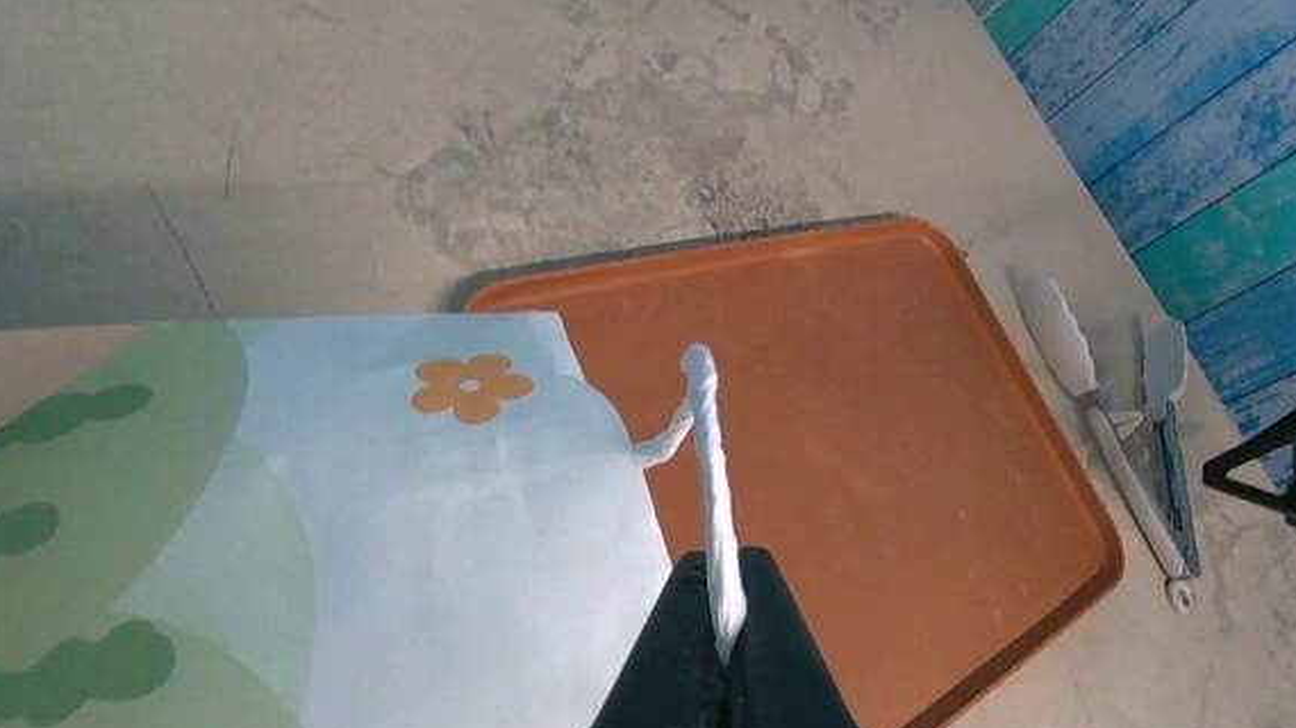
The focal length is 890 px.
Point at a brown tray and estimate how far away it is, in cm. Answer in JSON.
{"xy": [919, 497], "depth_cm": 50.1}
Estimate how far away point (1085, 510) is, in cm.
57.4
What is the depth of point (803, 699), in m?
0.063
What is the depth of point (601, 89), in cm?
53.2
